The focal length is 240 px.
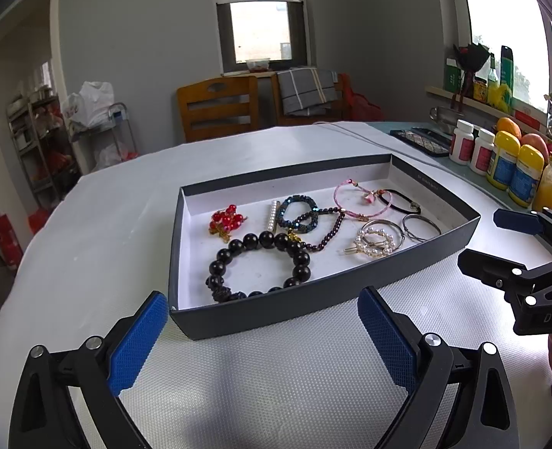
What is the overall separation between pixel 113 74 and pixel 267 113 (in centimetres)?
87.1

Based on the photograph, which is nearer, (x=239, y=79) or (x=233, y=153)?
(x=233, y=153)

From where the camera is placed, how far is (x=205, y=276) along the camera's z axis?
198 millimetres

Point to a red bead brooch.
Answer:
[226,221]

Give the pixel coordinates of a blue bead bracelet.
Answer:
(298,212)

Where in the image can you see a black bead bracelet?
(260,268)

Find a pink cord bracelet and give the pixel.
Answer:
[360, 200]

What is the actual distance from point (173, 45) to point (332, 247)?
1.263 metres

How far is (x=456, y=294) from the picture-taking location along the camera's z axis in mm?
160

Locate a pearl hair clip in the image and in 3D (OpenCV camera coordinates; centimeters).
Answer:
(373, 242), at (9.5, 1.8, 21.6)

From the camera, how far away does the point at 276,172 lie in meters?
0.278

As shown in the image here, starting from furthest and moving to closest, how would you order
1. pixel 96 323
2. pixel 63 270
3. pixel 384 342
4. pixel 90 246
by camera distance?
1. pixel 90 246
2. pixel 63 270
3. pixel 96 323
4. pixel 384 342

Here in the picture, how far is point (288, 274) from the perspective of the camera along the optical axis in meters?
0.196

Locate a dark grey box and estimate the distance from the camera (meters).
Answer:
[264,318], 0.150 meters

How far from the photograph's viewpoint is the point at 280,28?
104.0 centimetres

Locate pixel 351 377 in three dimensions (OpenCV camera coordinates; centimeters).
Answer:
(4.9, 9.7, 12.3)

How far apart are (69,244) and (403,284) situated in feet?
1.349

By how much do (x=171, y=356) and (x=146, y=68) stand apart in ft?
4.238

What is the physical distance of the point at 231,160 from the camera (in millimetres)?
416

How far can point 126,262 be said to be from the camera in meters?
0.217

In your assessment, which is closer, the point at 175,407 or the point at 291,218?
the point at 175,407

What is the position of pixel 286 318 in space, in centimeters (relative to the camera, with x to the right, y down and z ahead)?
(0.8, 6.7, 15.9)

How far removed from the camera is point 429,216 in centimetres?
25.1
